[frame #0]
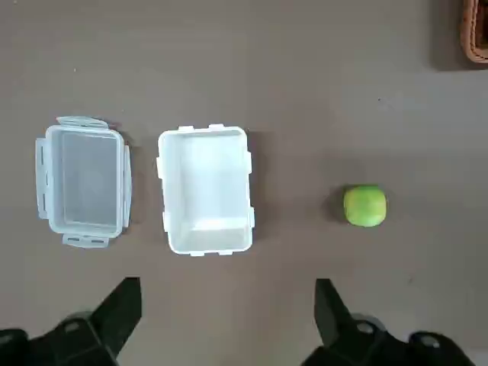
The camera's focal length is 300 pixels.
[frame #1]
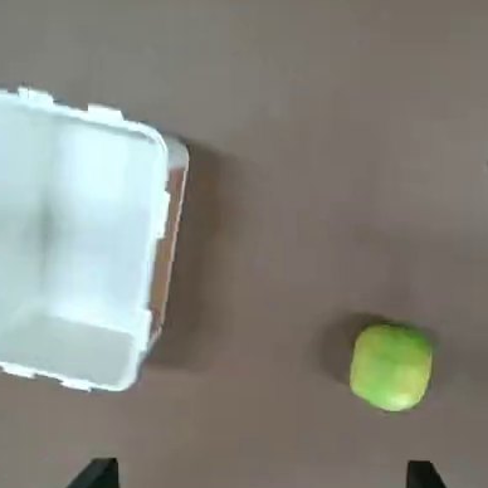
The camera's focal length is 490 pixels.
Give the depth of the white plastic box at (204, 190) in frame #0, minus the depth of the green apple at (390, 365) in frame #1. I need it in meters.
0.176m.
